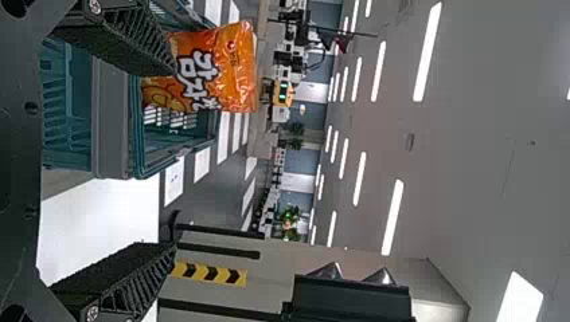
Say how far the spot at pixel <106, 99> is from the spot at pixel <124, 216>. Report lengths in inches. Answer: 14.6 in
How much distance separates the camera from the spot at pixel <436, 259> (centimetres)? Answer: 303.1 cm
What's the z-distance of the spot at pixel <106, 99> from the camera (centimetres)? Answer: 26.6 cm
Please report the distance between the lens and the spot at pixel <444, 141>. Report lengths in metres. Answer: 3.190 m
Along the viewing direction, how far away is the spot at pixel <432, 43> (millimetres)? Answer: 3766 mm
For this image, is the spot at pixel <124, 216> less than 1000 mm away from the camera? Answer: yes
